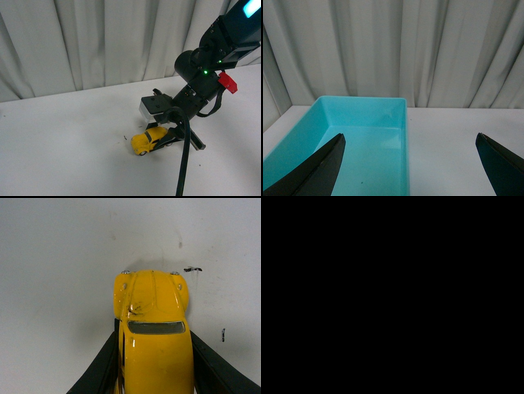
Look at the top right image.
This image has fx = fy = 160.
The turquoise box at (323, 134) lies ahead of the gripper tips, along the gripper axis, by eleven inches.
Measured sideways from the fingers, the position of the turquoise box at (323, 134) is eight inches left.
